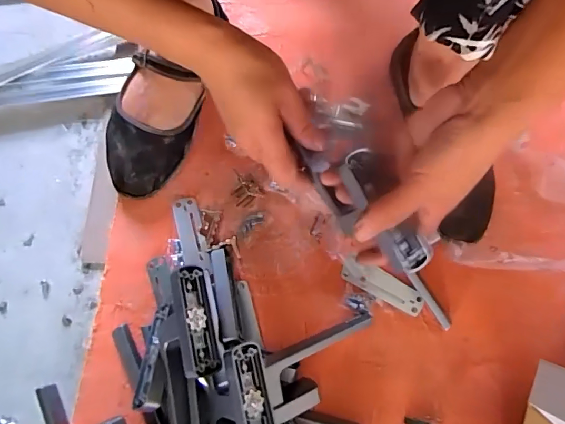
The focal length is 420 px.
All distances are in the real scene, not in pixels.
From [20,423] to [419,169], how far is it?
1.493ft

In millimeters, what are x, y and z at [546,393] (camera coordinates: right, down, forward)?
(228, 156, 344)

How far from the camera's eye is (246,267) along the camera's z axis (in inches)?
18.62

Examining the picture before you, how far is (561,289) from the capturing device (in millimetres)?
437

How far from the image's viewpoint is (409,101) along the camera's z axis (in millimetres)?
451

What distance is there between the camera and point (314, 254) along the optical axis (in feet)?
1.549

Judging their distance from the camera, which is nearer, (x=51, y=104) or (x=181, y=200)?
(x=181, y=200)

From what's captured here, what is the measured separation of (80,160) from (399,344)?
43.4 cm

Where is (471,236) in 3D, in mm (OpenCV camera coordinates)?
(205, 27, 438)

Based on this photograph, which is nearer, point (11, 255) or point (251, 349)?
point (251, 349)

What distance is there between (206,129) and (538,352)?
0.448m

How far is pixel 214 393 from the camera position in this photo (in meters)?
0.392

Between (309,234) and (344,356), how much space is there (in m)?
0.138

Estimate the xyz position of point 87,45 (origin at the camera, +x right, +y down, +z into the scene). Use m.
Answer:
(-0.252, -0.217, 0.562)

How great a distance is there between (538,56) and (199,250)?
36.7 centimetres

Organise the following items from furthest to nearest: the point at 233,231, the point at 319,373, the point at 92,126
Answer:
the point at 92,126 → the point at 233,231 → the point at 319,373

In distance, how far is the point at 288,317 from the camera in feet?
1.503

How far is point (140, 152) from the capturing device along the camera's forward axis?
0.478 meters

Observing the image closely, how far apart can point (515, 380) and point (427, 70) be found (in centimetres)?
33.6

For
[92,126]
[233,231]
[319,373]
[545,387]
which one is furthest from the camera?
[92,126]

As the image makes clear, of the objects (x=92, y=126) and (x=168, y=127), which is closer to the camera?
(x=168, y=127)

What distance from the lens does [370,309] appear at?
0.452 m

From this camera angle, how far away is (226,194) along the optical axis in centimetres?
49.8
